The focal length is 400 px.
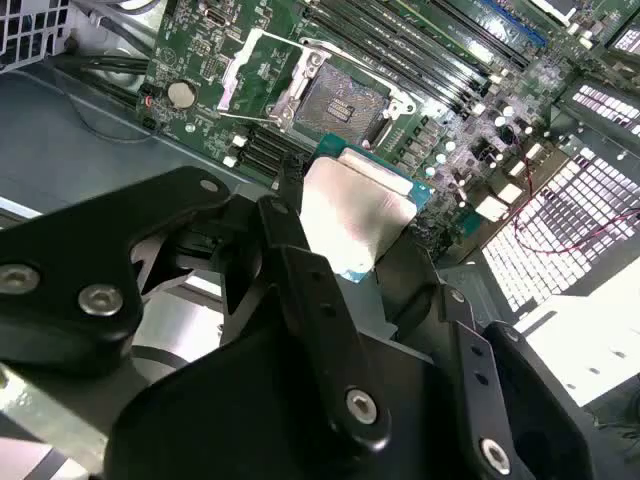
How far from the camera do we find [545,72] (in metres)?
0.294

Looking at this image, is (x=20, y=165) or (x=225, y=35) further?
(x=225, y=35)

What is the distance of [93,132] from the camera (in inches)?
11.24

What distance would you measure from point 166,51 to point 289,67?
92mm

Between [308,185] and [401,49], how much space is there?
19.8 cm

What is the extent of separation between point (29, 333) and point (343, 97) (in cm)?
28.5

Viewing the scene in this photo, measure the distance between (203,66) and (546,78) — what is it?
259mm

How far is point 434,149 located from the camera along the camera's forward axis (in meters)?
0.331

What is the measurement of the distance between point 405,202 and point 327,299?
74 millimetres

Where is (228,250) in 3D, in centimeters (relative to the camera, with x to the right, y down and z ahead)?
(-2.4, 0.3, 10.6)

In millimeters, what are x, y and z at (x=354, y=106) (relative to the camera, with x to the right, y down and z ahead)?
(28, -102, 309)

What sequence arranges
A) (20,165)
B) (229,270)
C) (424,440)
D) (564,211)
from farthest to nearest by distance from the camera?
(564,211)
(20,165)
(229,270)
(424,440)

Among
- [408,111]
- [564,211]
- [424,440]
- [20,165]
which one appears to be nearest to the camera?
[424,440]

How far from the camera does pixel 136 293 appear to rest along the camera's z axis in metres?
0.065

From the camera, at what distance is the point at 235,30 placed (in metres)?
0.283

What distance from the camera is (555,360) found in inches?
20.24

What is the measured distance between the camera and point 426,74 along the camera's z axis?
295mm

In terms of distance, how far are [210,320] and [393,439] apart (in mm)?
382

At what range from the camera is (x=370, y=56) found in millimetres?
288

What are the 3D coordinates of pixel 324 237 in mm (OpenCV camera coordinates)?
(2, 0, 152)

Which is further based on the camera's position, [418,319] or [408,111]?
[408,111]

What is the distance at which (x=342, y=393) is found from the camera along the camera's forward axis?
0.061m

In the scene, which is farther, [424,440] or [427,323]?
[427,323]
